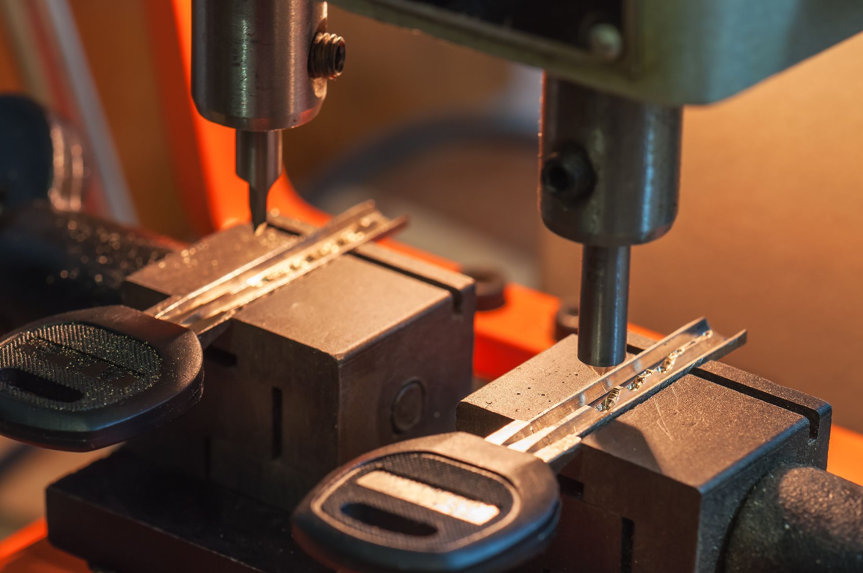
Operator: Which is closest to the camera between the metal key blade located at (276, 268) and the cut key blade located at (618, 391)?
Robot: The cut key blade.
Operator: What distance is the cutting bit located at (259, 169) from the camera at in centimetres? Roughly is fine.
Robot: ~25 cm.
